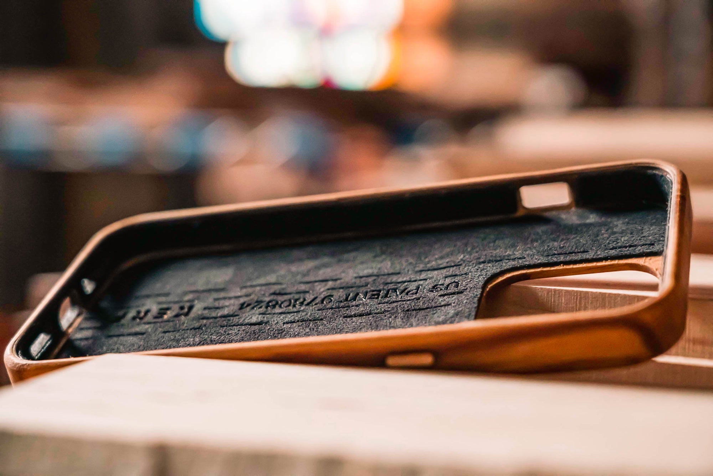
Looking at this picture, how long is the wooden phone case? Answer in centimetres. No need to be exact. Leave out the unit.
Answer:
14
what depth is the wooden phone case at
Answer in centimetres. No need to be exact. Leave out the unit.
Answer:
19
